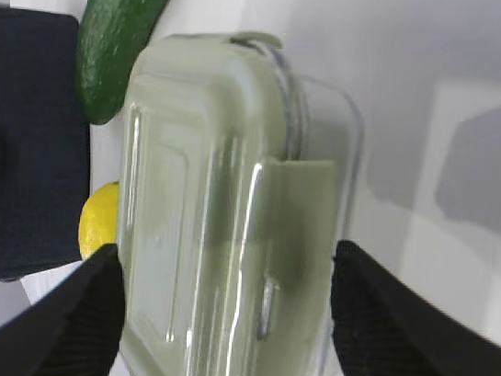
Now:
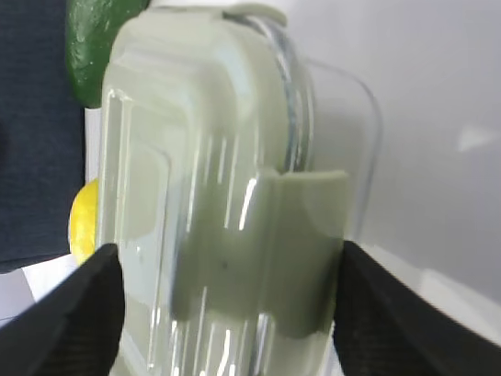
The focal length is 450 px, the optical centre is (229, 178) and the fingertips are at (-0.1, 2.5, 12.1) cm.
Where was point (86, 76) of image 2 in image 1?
[95, 95]
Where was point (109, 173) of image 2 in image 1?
[130, 174]
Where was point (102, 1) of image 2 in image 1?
[111, 29]
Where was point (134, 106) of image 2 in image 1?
[153, 115]
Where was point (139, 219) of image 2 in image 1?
[158, 210]
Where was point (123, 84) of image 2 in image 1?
[143, 97]
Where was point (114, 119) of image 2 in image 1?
[135, 128]
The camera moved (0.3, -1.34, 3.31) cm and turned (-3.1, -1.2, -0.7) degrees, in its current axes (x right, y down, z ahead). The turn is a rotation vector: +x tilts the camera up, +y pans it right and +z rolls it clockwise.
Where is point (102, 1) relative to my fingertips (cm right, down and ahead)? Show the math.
Match in image 1: (111, 29)
Lens distortion: small
Corrected for the turn = (111, 29) rotated by (3.1, 1.2, 0.7) degrees = (121, 1)
Disparity in x = 121 − 102 = 19 px
Pixels from centre = 121 − 229 = -108 px
Depth = (focal length × move right − pixels from centre × move ahead) ÷ disparity = (450 × 0.3 − (-108) × 3.31) ÷ 19 = (135 − (-357.48)) ÷ 19 = 492.48 ÷ 19 = 25.9 cm
Right of the camera = (x − centre x) × depth ÷ focal length = (102 − 229) × 25.9 ÷ 450 = -7.3 cm
Down from the camera = (y − centre y) × depth ÷ focal length = (1 − 178) × 25.9 ÷ 450 = -10.2 cm
Offset = (right, down, depth) − fingertips = (-7.3, -10.2, 25.9) − (-0.1, 2.5, 12.1) = (-7.2, -12.7, 13.8) cm
Would the fingertips close on that exact spot? no
